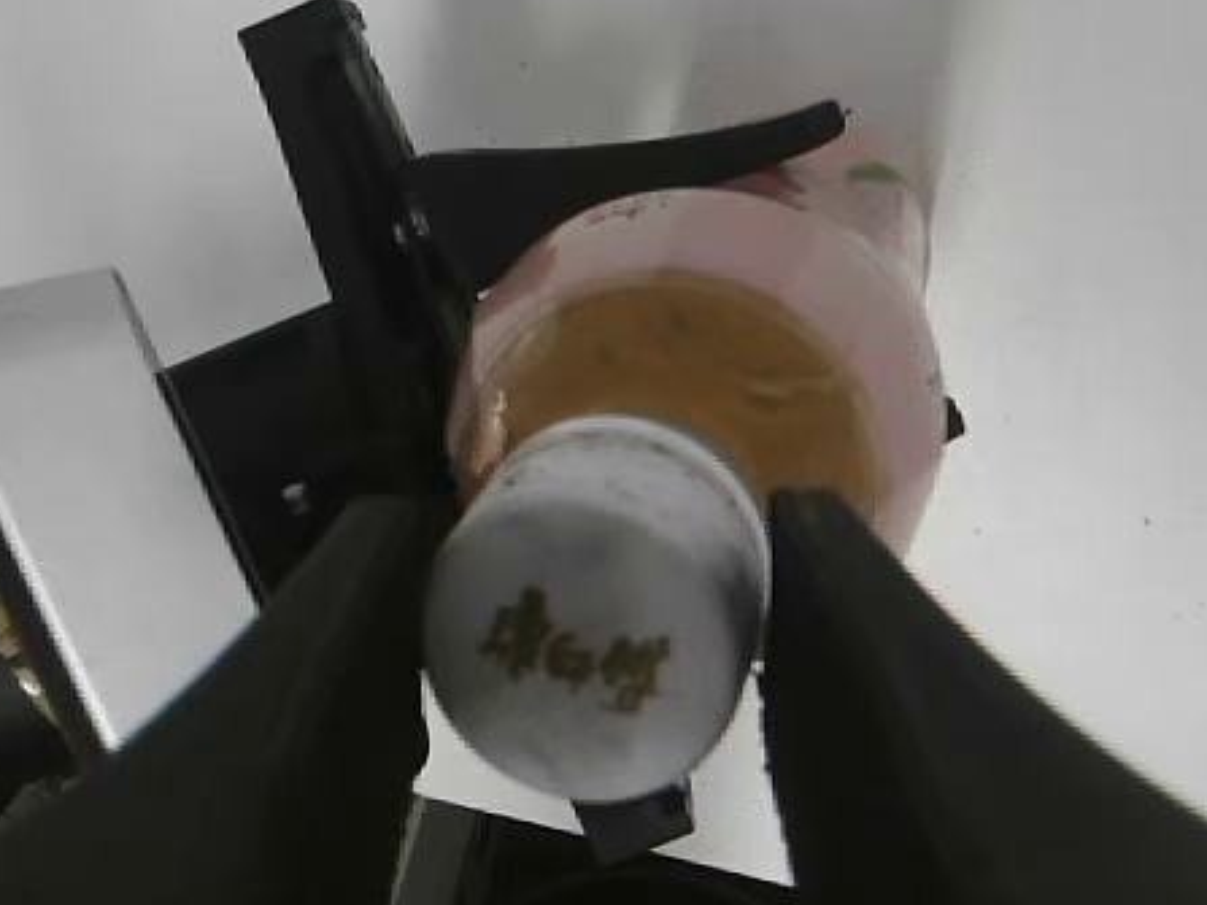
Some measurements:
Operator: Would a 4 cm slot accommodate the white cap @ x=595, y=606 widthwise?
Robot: yes
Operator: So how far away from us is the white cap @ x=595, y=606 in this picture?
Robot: 10.6 cm or so.
